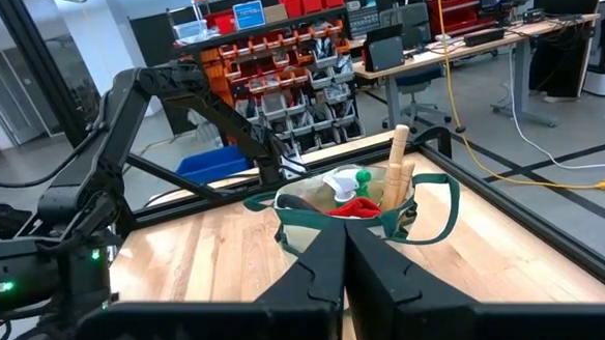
Depth reading at point (252, 98)?
(A) 8.57 meters (B) 16.13 meters (C) 2.42 meters (D) 4.55 meters
C
Could you estimate how far point (489, 61) is from the camera?
(A) 4.98 meters (B) 8.59 meters
A
What distance is point (166, 145) from the camera at?
(A) 4.70 meters (B) 3.01 meters (C) 1.23 meters (D) 1.93 meters
A
